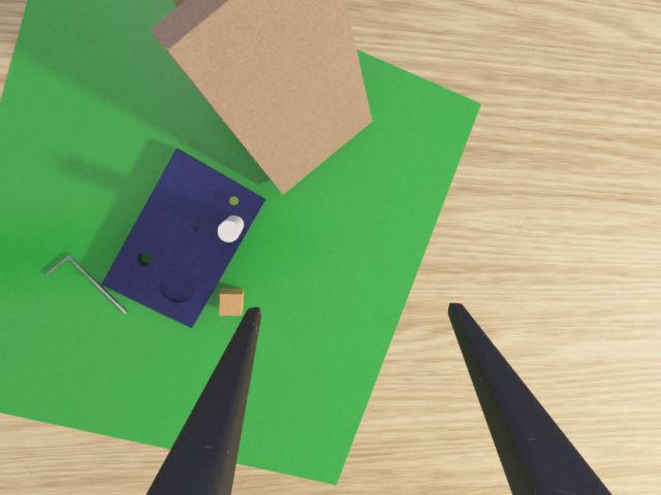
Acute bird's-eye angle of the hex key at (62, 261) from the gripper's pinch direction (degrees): 52 deg
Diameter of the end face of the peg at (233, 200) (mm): 7 millimeters
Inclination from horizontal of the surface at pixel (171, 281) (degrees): 0 deg
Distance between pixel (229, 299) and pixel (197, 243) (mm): 59 millimeters
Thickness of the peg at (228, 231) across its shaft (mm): 17 millimeters
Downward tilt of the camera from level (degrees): 78 deg
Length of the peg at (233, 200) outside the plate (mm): 8 millimeters
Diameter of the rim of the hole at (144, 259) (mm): 12 millimeters
